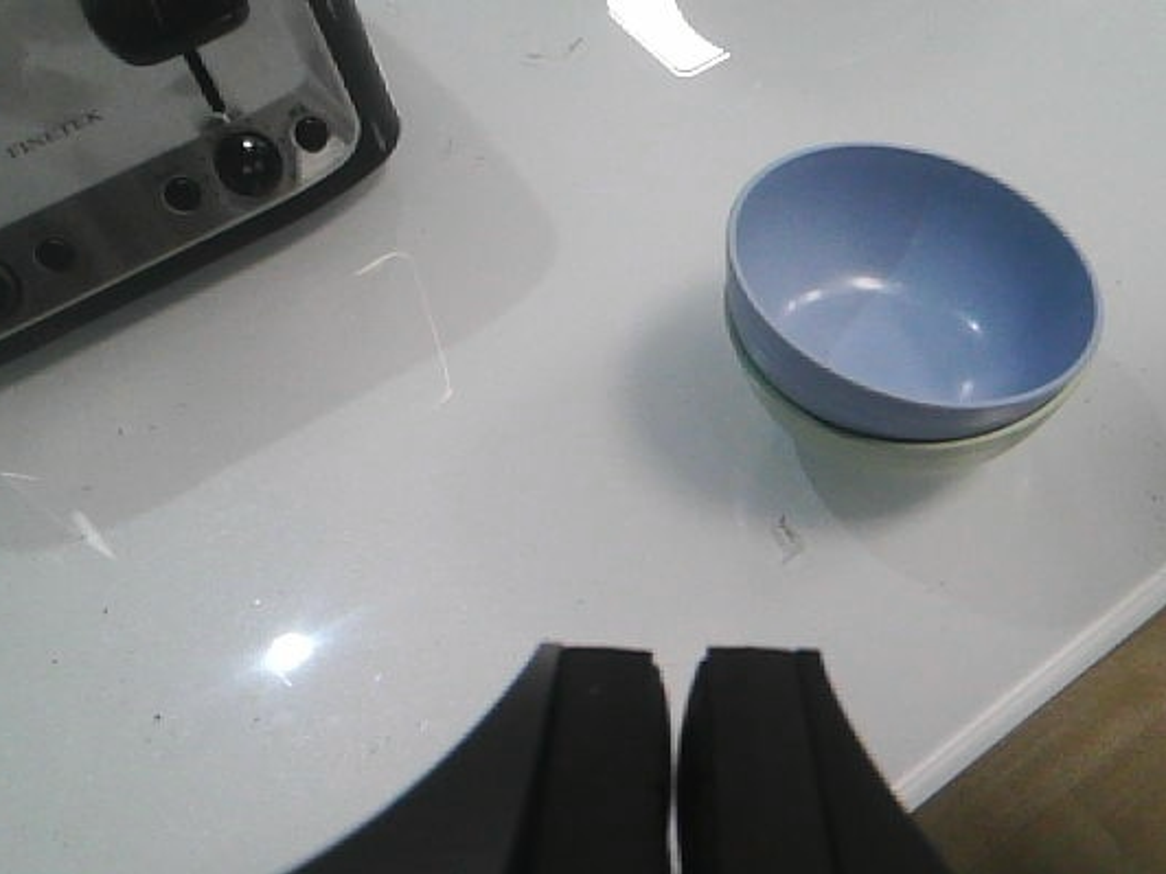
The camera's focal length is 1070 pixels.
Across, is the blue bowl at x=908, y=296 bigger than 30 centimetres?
Nope

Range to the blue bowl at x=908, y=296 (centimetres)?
43.3

